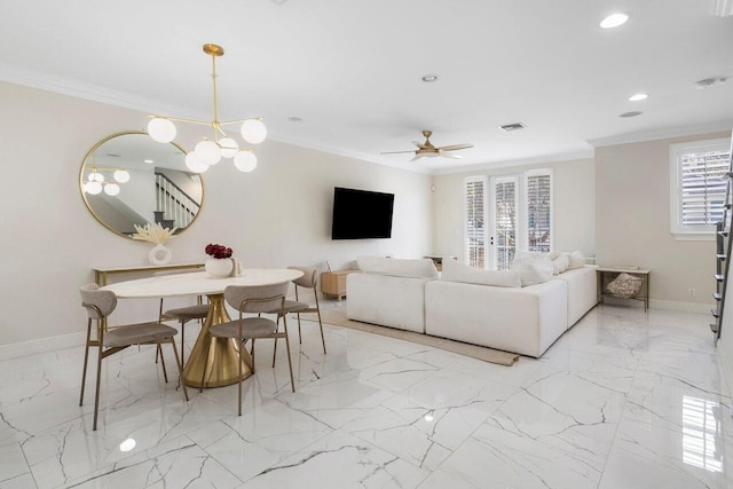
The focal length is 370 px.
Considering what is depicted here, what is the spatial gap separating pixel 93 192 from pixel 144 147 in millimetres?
729

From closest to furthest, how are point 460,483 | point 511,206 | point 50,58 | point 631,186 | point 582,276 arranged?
point 460,483, point 50,58, point 582,276, point 631,186, point 511,206

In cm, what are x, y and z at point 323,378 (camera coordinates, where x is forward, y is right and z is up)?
(288, -34, -105)

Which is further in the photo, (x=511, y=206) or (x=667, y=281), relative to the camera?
(x=511, y=206)

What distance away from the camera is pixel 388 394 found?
259cm

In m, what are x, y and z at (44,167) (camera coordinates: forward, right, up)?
(3.46, -3.02, 0.72)

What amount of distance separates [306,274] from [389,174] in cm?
450

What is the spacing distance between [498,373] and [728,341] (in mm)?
1807

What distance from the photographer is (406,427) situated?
215 cm

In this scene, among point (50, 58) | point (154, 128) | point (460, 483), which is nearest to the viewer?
point (460, 483)

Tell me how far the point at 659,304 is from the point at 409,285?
3994mm

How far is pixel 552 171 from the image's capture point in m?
7.23

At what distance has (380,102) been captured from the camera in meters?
4.12

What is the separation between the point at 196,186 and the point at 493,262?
6171 mm

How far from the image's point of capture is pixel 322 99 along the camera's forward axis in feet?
13.2

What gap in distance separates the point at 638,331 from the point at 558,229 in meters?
3.41

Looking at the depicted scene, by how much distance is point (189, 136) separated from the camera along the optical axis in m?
4.46

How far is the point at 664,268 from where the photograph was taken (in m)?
5.29

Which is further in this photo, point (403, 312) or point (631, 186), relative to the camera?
point (631, 186)

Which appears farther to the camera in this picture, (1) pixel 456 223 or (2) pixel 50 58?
(1) pixel 456 223

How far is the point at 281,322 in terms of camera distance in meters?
4.88

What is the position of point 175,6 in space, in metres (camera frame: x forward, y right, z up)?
(2.35, -1.21, 1.52)

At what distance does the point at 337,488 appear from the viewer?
1649 millimetres
